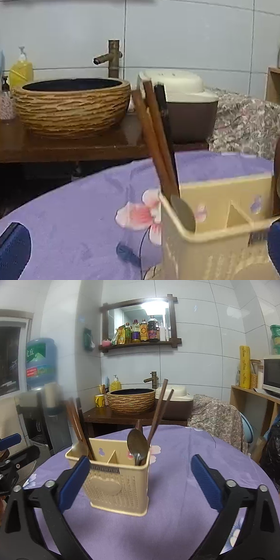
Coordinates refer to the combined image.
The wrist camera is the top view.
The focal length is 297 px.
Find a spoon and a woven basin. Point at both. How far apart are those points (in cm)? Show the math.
Spoon: at (183, 212), depth ≈ 21.7 cm
Woven basin: at (71, 105), depth ≈ 77.2 cm
Offset across the image ≈ 27.4 cm
Depth offset = 77.2 − 21.7 = 55.5 cm
Straight-line distance = √(offset across the image² + depth offset²) = √(27.4² + 55.5²) = 61.9 cm
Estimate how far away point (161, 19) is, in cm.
116.3
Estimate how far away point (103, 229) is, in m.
0.418
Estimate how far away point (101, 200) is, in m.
0.496
